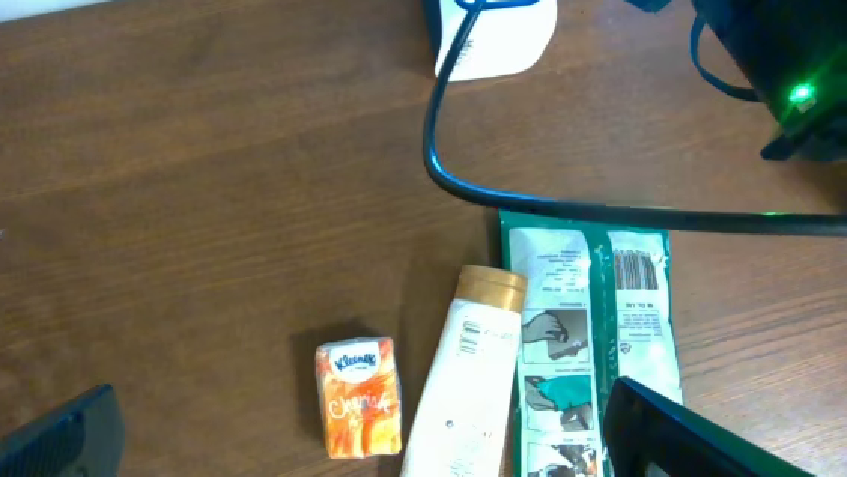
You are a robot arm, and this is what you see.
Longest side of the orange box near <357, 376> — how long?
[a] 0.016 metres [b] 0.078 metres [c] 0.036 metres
b
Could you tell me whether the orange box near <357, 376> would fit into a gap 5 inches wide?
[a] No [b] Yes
b
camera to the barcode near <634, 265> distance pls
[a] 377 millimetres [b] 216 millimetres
a
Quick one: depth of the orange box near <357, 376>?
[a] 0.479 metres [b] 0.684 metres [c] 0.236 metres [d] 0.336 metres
d
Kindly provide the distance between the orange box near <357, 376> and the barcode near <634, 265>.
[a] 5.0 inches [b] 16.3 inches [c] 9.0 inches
c
